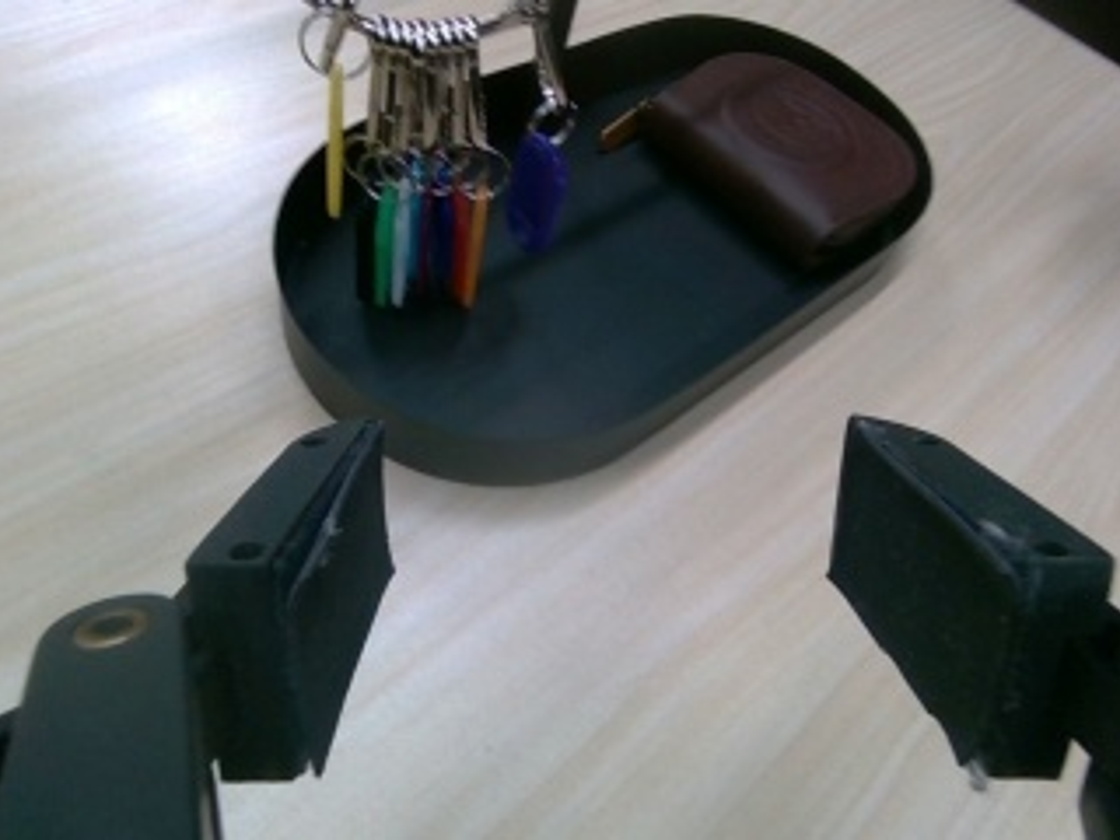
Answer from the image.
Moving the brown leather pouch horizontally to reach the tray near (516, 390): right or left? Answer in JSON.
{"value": "left"}

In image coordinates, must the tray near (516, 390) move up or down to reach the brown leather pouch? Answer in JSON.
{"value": "up"}

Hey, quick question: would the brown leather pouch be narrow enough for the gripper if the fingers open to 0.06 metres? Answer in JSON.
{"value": false}

